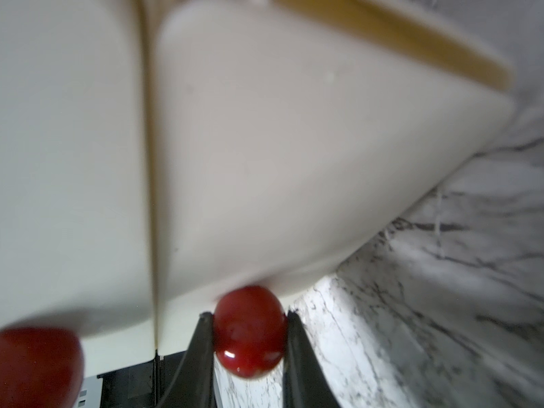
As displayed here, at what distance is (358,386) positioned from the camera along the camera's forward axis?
10.0cm

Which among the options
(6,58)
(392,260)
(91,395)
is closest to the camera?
(6,58)

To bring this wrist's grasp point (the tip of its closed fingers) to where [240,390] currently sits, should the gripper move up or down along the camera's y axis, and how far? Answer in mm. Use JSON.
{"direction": "down", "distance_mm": 129}

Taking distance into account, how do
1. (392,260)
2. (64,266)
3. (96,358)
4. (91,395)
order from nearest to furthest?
(64,266)
(392,260)
(96,358)
(91,395)

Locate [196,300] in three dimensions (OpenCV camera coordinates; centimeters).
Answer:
(-3.0, 3.5, 8.7)

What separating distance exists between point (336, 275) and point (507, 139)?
7.2 centimetres

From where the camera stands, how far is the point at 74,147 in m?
0.032

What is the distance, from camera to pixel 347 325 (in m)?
0.104

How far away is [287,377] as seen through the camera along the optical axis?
0.277 feet

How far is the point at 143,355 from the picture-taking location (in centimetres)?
13.0

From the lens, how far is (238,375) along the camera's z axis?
0.081m

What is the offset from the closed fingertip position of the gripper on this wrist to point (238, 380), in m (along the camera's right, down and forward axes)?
(-0.027, 0.124, 0.144)

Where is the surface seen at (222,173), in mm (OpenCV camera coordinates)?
(-10, -6, 44)

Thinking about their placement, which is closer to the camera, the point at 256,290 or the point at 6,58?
the point at 6,58

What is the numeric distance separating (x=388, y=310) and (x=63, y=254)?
0.098m

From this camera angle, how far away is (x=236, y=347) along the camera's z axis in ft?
0.258

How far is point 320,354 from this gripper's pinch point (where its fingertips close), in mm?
47

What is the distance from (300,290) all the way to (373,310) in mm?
40

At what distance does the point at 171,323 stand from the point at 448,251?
4.24 inches

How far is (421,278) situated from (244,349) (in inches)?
2.39

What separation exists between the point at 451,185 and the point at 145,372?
18.66 inches

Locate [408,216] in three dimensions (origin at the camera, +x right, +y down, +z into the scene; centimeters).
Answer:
(4.4, 0.4, 7.9)

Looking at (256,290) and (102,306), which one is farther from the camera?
(256,290)

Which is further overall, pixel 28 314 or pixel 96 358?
pixel 96 358

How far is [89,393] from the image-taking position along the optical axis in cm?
31.2

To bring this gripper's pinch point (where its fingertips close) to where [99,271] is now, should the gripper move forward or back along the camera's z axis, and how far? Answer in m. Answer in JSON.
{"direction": "back", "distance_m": 0.044}

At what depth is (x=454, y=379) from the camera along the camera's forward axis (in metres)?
0.070
